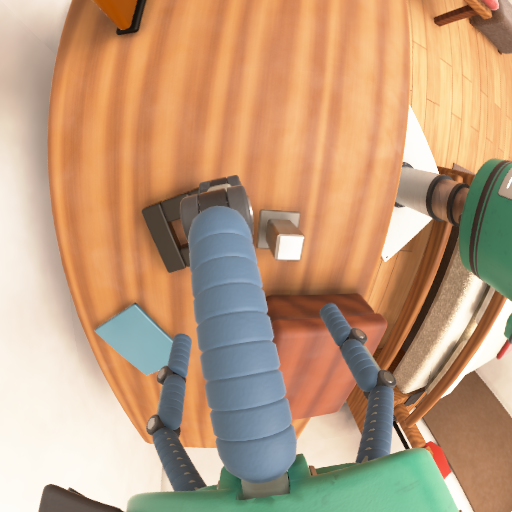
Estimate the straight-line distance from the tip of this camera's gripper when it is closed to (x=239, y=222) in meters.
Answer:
0.124

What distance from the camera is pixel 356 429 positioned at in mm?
1677

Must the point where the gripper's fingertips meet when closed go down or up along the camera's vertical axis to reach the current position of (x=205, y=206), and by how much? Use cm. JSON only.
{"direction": "up", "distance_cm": 3.8}

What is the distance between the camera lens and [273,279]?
321mm

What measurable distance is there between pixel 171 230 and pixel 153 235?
0.073 ft

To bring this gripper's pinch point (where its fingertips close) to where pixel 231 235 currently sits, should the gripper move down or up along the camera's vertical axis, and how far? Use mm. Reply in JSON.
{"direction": "up", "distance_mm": 30}

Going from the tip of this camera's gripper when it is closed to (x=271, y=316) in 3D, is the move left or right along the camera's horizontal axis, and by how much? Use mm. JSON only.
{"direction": "right", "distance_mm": 26}

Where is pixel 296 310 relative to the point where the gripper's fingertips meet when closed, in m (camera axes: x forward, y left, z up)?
(0.119, -0.058, -0.043)

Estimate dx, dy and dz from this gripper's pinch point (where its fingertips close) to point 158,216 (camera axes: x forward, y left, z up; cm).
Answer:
(7.3, 10.1, 6.9)

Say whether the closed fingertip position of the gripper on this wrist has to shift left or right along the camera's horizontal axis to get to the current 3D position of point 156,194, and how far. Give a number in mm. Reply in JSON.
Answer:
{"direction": "left", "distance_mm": 108}

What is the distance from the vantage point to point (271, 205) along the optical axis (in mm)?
278

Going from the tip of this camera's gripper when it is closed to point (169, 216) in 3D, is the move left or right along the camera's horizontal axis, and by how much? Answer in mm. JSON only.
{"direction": "left", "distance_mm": 89}

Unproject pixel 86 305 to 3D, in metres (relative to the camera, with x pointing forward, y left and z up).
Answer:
(0.302, 0.264, -0.077)

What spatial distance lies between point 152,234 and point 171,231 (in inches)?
0.90

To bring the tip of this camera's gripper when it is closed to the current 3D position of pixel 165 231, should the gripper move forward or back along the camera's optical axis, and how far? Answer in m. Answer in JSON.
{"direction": "forward", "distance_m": 0.082}

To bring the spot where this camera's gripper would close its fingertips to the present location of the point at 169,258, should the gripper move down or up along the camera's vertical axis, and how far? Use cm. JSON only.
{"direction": "up", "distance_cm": 2.3}

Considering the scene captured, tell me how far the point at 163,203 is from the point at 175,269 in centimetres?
8.1

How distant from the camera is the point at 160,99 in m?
0.208

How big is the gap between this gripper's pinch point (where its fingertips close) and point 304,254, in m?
0.157

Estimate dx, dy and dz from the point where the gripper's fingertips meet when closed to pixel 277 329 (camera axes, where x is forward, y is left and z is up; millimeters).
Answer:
(79, -30, -55)
